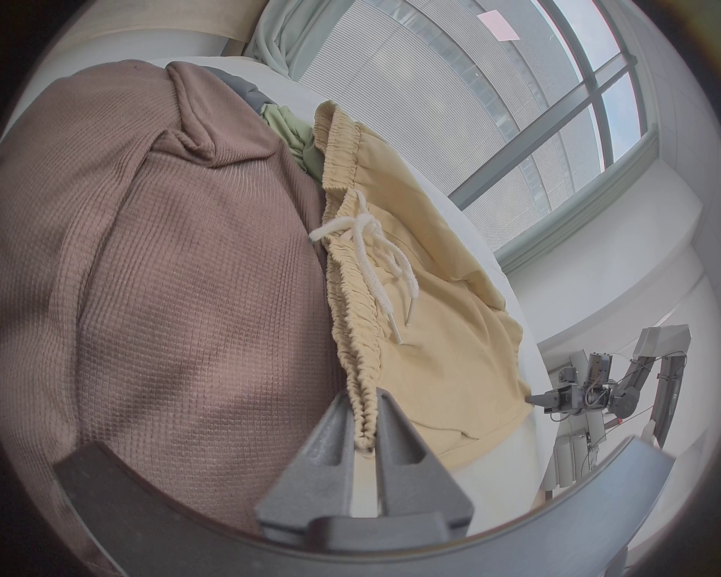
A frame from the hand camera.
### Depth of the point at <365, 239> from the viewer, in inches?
6in.

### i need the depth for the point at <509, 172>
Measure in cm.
105cm.

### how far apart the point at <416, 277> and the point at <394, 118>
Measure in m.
1.22m.

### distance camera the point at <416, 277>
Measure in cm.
18cm.

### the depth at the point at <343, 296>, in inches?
4in.

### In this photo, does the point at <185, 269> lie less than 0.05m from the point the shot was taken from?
No.

